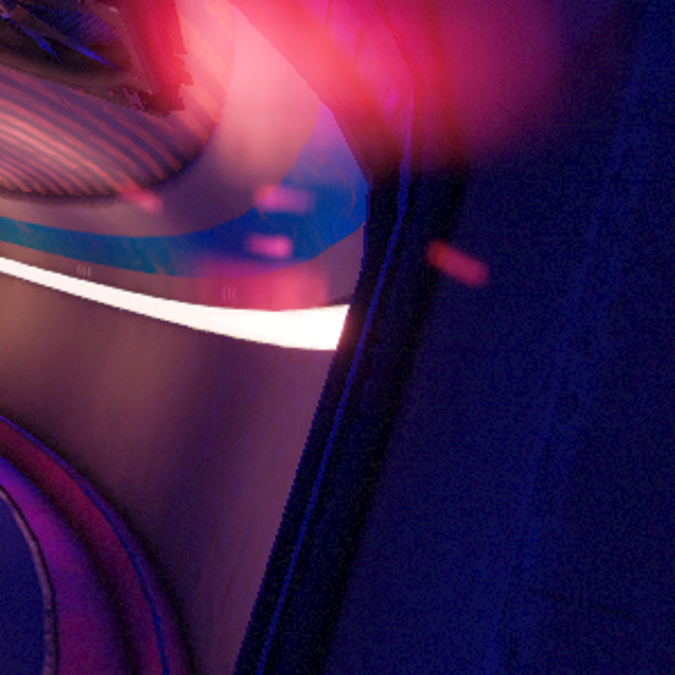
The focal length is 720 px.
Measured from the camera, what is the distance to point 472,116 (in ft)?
13.9

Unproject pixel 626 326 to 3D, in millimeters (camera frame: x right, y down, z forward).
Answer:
(775, -48, 2057)

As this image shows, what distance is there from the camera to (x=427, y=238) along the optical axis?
465 centimetres

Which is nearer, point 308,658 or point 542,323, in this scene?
point 542,323

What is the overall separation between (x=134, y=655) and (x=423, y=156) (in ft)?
51.2

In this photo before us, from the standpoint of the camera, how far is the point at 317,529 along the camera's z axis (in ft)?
14.7

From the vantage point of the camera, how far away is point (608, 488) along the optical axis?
6.64 ft

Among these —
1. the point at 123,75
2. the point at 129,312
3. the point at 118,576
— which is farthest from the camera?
the point at 129,312

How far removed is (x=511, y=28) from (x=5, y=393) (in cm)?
3529

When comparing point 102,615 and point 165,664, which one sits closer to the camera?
point 165,664

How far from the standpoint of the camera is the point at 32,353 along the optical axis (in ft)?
111

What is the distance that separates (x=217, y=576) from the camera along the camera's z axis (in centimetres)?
1506

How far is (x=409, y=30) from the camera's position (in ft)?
15.5

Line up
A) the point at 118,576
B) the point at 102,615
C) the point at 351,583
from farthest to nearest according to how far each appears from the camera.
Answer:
the point at 118,576 > the point at 102,615 > the point at 351,583

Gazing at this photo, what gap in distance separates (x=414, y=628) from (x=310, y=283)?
37.3ft

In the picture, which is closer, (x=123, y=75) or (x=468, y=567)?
(x=468, y=567)

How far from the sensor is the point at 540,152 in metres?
2.95

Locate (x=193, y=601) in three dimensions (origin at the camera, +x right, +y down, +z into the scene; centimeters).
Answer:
(-316, 549, 1625)

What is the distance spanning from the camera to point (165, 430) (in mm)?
22961

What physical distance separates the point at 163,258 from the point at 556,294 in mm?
24592

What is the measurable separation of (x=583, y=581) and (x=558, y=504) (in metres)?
0.19

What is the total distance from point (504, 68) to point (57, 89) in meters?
16.5

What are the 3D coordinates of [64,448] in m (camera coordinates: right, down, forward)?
(-11.18, 4.34, 29.52)
